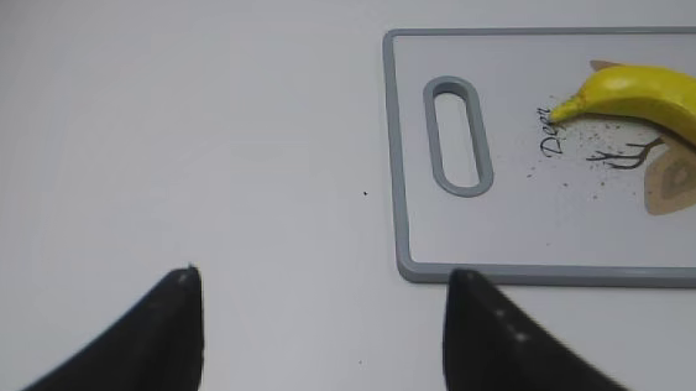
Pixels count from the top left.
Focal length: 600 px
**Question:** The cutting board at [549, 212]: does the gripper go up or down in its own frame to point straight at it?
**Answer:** Go down.

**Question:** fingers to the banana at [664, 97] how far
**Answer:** 38.0 centimetres in a straight line.

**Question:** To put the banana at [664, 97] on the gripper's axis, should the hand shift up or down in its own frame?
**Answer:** Move down.

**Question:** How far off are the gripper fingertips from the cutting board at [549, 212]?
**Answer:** 30.7 centimetres from the fingertips.

